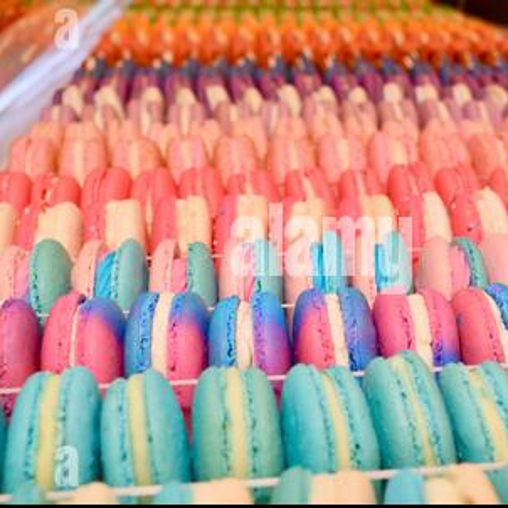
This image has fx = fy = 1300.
breadth of the turquoise macaron seen at (54,433) = 4.3 cm.
the turquoise macaron seen at (54,433) distance from viewpoint = 44.7 cm.
